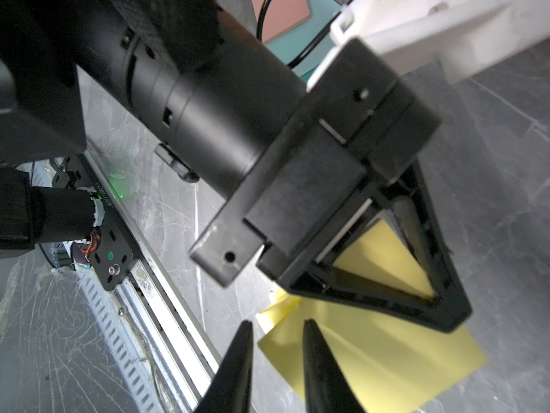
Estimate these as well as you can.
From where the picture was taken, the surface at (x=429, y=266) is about 0.088 m away.
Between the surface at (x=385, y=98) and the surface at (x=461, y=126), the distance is 0.159 m.
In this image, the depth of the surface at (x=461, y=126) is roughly 0.175 m.
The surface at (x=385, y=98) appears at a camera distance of 0.063 m.
